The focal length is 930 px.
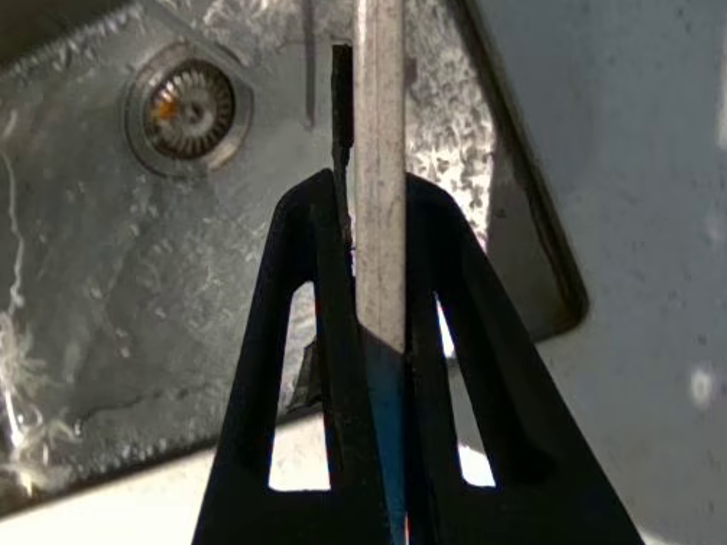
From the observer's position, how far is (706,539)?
424 millimetres

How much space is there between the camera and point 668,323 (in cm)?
43.8

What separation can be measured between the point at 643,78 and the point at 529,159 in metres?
0.065

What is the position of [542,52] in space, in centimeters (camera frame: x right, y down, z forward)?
(8.8, -11.0, 47.0)

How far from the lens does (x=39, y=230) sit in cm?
85.2

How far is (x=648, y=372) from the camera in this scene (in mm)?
437

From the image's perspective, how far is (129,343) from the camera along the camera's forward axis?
81.2 cm

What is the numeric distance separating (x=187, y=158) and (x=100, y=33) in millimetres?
151

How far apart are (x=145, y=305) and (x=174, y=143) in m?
0.147

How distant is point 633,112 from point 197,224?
0.447 metres

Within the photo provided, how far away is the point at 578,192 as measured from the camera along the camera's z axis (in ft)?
1.489

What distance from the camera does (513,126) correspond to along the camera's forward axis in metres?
0.480

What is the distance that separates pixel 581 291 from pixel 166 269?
1.488ft

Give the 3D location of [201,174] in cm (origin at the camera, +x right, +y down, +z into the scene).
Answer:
(-14.5, -8.7, 80.9)

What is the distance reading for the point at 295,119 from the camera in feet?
2.588

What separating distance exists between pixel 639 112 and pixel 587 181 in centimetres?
4.1

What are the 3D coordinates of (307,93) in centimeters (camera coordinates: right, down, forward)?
(-5.0, -15.3, 78.5)

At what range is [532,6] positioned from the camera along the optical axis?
477 mm
